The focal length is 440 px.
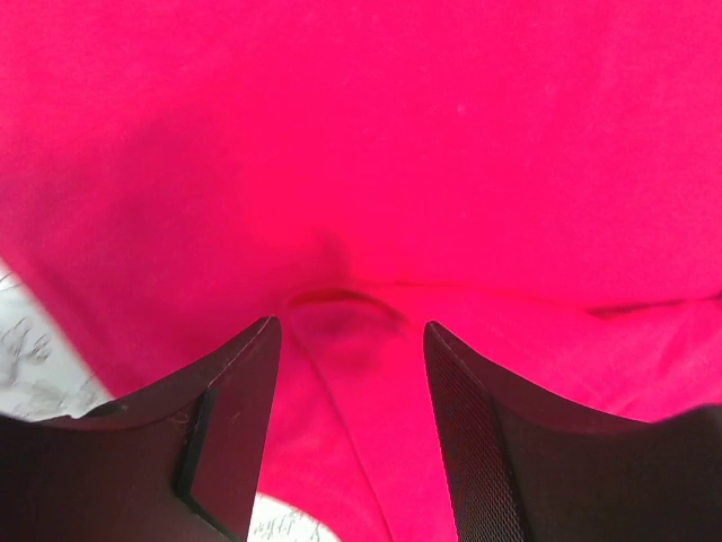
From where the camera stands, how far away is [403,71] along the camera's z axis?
0.154 meters

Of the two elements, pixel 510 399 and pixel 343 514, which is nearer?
pixel 510 399

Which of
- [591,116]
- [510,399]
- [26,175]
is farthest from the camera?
[591,116]

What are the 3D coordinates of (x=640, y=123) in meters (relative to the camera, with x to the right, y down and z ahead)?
(0.117, -0.062, 0.178)

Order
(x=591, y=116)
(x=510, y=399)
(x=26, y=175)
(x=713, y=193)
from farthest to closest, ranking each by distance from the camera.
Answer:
1. (x=713, y=193)
2. (x=591, y=116)
3. (x=26, y=175)
4. (x=510, y=399)

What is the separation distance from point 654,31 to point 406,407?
180 millimetres

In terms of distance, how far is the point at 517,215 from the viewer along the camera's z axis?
0.596 ft

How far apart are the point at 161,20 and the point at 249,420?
122 millimetres

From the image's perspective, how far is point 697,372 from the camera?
23.0 centimetres

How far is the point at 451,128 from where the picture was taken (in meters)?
0.164

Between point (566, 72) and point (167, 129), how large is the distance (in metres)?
0.146

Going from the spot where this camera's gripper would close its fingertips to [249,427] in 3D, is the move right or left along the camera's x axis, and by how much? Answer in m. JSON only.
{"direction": "left", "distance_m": 0.024}

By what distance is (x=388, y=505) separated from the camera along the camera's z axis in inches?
8.70

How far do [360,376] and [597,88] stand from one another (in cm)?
14.9

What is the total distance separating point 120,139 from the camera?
0.145 m

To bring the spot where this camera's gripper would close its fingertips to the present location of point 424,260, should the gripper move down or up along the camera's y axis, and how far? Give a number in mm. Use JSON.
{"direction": "up", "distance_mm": 24}

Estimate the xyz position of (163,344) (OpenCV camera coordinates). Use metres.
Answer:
(-0.074, 0.027, 0.171)

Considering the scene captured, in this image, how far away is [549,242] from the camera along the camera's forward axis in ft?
0.620

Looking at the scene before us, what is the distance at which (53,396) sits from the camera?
17.2 centimetres

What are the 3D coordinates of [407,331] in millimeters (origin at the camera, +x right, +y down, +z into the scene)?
(24, 24, 188)

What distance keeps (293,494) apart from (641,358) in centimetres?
18.3

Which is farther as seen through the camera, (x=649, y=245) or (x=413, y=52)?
(x=649, y=245)

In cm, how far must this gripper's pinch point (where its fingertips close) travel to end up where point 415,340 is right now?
5.1

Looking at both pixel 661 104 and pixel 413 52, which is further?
pixel 661 104

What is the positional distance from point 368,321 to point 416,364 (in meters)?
0.031

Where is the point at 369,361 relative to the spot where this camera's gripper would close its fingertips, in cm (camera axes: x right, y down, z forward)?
(0.9, 1.9, 4.1)

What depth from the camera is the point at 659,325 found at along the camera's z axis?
0.697 ft
